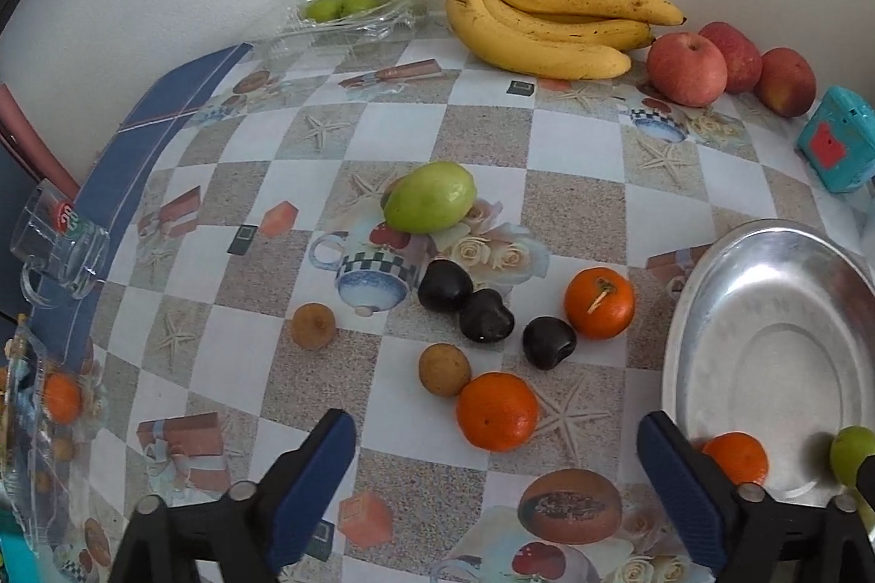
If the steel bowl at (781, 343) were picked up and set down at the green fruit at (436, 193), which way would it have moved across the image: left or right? left
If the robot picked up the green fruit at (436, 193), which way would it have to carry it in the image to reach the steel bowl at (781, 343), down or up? down
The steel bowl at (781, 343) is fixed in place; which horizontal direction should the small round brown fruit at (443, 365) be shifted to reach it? right
